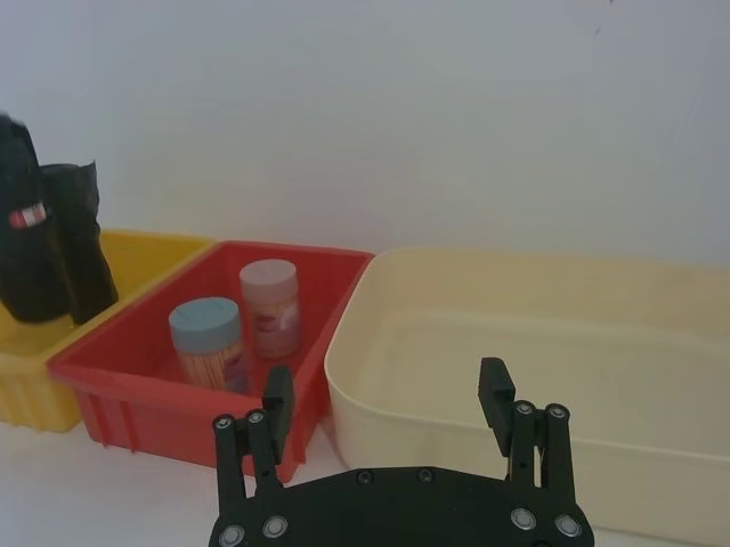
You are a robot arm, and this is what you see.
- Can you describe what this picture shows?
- A black two-fingered gripper is in front of a yellow bin holding dark objects, a red bin holding two small lidded containers, and a large empty cream tub.
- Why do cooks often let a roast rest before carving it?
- Resting lets the juices settle back through the meat, so less runs out when it is cut.
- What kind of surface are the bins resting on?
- They are resting on a plain white surface in front of a pale wall.
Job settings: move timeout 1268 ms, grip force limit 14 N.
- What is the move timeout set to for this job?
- The move timeout is set to 1268 ms.
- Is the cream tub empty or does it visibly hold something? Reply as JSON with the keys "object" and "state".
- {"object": "cream tub", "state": "looks empty"}
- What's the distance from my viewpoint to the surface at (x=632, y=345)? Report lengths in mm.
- 437 millimeters
